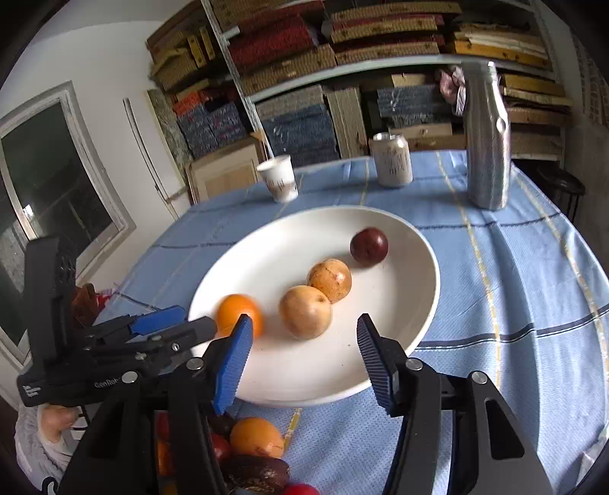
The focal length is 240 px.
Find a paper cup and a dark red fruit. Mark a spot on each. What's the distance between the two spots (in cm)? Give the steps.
Paper cup: pixel (276, 171), depth ≈ 42.1 cm
Dark red fruit: pixel (369, 248), depth ≈ 22.2 cm
Difference in the image plane ≈ 19.6 cm
Depth difference = 42.1 − 22.2 = 19.9 cm
Distance = √(difference in the image plane² + depth difference²) = √(19.6² + 19.9²) = 27.9 cm
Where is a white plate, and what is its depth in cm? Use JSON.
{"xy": [286, 372], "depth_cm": 17.7}
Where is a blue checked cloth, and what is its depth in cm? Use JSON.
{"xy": [485, 327], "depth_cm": 14.7}
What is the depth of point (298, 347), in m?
0.195
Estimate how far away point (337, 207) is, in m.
0.303
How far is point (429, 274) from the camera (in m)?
0.178
